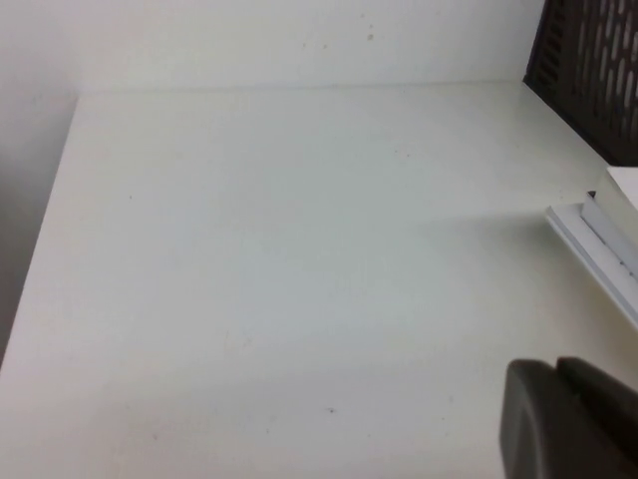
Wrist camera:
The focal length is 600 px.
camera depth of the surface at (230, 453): 0.280 metres.
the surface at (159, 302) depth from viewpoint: 0.353 metres.
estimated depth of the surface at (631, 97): 0.475 metres.
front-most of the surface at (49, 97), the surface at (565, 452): The surface at (565, 452).
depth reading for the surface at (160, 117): 0.529 metres.
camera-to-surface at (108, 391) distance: 0.303 metres.
